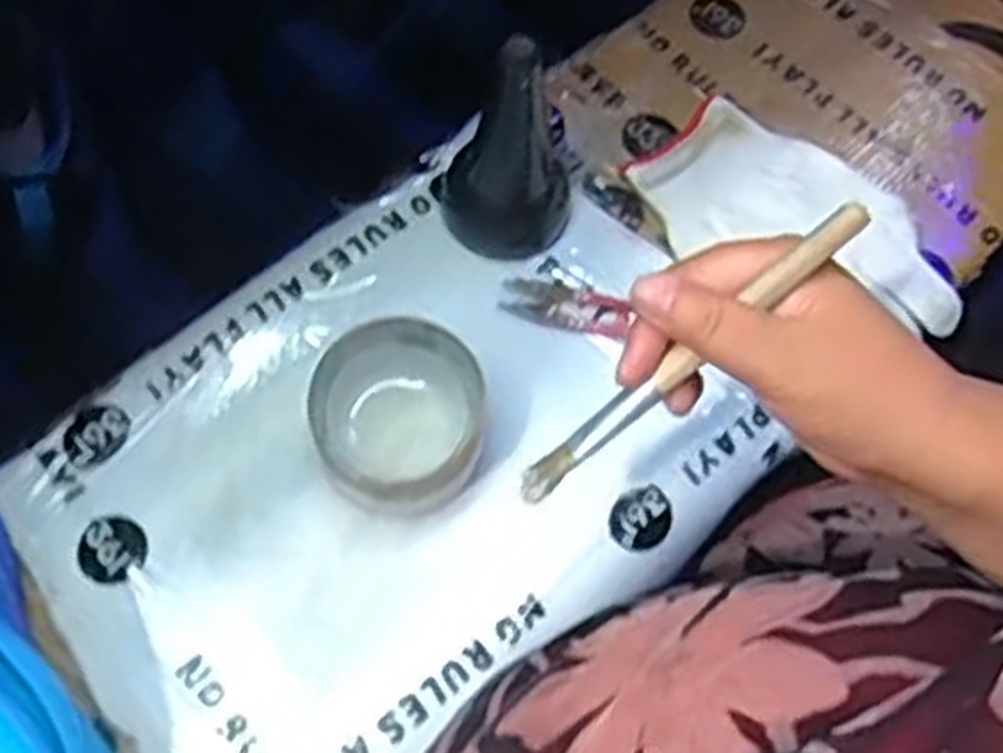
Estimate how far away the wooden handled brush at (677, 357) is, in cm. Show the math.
Opposite edges: (523, 495), (867, 208)
Real size parallel to the image plane ≈ 15.8 cm
Apparent size = √((867 − 523)² + (495 − 208)²) = 448 px
Focal length ≈ 1110 px
Depth = focal length × real size / apparent size = 1110 × 15.8 / 448 = 39.1 cm
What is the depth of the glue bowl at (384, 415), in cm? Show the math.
Opposite edges: (397, 315), (397, 514)
Real size parallel to the image plane ≈ 9.6 cm
Apparent size = 514 − 315 = 199 px
Depth = focal length × real size / apparent size = 1110 × 9.6 / 199 = 53.5 cm
